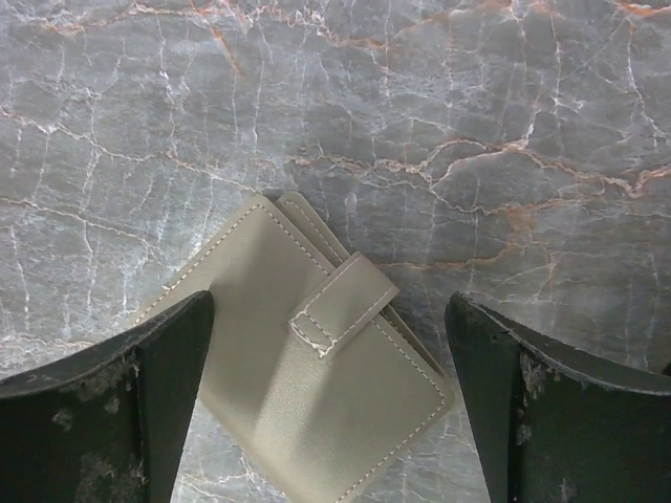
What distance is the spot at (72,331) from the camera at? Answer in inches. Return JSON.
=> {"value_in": 6.6}
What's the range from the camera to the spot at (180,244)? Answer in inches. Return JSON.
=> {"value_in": 6.5}
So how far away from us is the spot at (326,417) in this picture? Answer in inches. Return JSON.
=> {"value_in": 5.9}
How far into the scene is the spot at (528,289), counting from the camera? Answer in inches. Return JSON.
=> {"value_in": 6.4}
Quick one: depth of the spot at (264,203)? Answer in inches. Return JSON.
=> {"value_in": 6.0}
